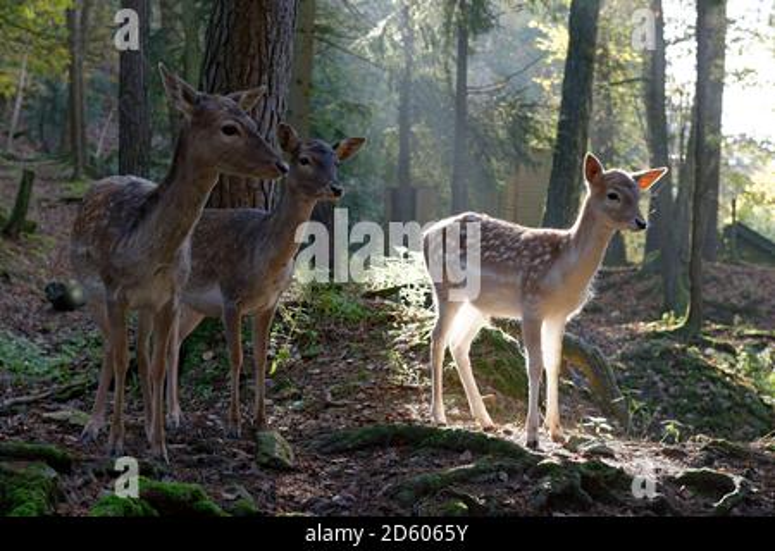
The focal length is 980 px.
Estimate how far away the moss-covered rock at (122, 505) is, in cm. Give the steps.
Edges: (88, 513), (157, 513)
Actual size ≈ 34.7 cm
Apparent size = 157 - 88 = 69 px
Distance from the camera = focal length × actual size / apparent size = 980 × 34.7 / 69 = 492.8 cm
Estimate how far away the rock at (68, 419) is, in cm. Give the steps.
Edges: (42, 413), (87, 420)
Actual size ≈ 36.5 cm
Apparent size = √((87 - 42)² + (420 - 413)²) = 46 px
Distance from the camera = focal length × actual size / apparent size = 980 × 36.5 / 46 = 777.6 cm
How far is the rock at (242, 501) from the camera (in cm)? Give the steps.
Edges: (226, 506), (257, 506)
Actual size ≈ 17.8 cm
Apparent size = 257 - 226 = 31 px
Distance from the camera = focal length × actual size / apparent size = 980 × 17.8 / 31 = 562.7 cm
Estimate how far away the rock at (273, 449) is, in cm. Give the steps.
Edges: (256, 453), (294, 453)
Actual size ≈ 25.8 cm
Apparent size = 294 - 256 = 38 px
Distance from the camera = focal length × actual size / apparent size = 980 × 25.8 / 38 = 665.4 cm
